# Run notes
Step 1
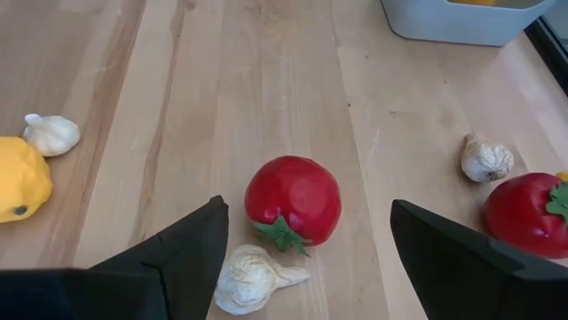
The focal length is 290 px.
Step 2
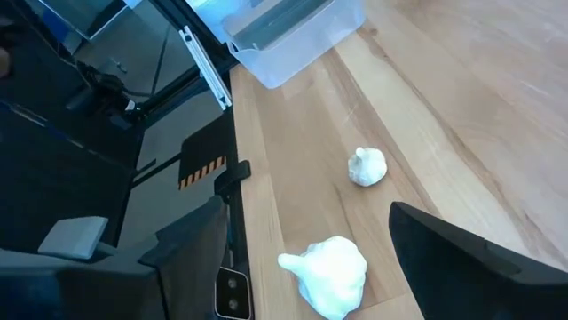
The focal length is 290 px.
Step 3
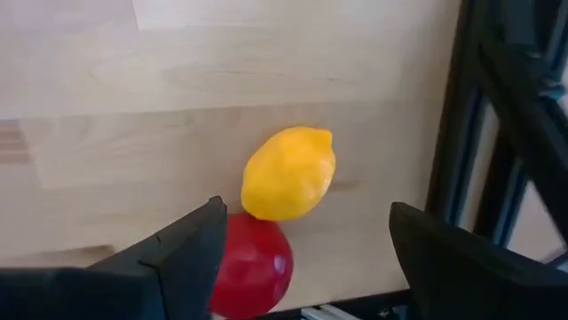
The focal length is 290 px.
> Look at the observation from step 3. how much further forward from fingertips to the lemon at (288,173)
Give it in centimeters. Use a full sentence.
Depth-wise, along the approach, the lemon at (288,173) lies in front of the fingers by 5.7 cm.
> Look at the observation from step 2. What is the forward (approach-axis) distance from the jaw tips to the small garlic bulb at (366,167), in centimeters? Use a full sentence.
Ignoring sideways offset, the small garlic bulb at (366,167) is ahead of the fingertips along the approach axis by 14.3 cm.
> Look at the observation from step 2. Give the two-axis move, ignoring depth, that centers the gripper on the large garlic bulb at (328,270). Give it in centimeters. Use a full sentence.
The horizontal and vertical correction to target the large garlic bulb at (328,270) is 2.0 cm right and 8.7 cm down.
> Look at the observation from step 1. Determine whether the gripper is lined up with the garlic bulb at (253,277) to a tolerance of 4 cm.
nope
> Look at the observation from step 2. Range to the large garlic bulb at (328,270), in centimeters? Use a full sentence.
The large garlic bulb at (328,270) has a depth from the camera of 20.2 cm.
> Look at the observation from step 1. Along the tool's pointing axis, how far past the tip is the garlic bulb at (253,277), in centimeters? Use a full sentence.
In the gripper's forward direction, the gap from the tips to the garlic bulb at (253,277) measures 4.8 cm.
